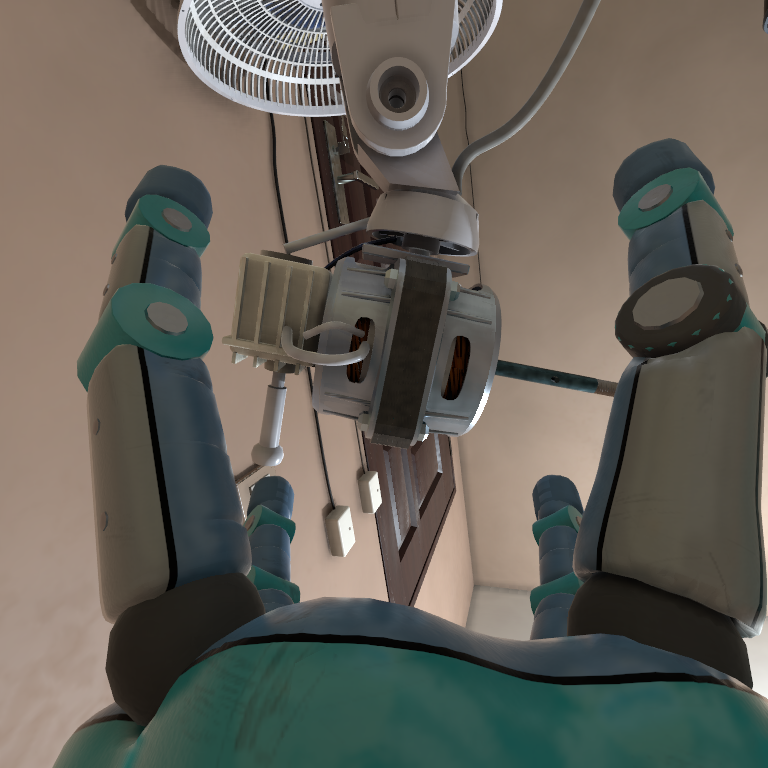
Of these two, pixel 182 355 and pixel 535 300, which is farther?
pixel 535 300

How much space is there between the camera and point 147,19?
1.564ft

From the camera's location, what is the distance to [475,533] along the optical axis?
6.744 ft

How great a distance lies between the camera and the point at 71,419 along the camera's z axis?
14.71 inches

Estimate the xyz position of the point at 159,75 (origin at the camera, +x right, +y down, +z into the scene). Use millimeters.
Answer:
(-260, -357, 487)

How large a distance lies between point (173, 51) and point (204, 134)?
3.50 inches

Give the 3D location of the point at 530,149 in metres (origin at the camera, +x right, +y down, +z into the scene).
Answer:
(0.554, -0.886, 1.591)

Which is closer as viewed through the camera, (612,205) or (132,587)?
(132,587)

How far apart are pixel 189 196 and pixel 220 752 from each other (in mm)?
91

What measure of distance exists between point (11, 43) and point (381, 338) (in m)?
0.450

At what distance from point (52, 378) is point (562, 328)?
5.553 feet

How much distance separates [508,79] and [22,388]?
71.93 inches

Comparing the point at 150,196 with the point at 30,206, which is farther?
the point at 30,206

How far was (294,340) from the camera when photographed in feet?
0.521

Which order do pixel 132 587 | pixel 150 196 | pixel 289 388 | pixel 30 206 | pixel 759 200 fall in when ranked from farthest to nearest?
1. pixel 759 200
2. pixel 289 388
3. pixel 30 206
4. pixel 150 196
5. pixel 132 587

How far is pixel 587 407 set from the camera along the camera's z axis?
1.745 metres

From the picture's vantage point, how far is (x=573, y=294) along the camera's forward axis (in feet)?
5.449

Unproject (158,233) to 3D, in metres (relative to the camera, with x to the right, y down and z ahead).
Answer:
(-0.040, -0.027, 0.075)

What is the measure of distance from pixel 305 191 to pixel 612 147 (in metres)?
1.297

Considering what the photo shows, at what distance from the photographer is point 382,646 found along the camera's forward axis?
0.100 ft

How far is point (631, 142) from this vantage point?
148.4 cm

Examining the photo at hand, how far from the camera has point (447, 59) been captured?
0.451 ft

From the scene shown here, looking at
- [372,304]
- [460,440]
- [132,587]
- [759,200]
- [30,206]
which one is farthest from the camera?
[460,440]
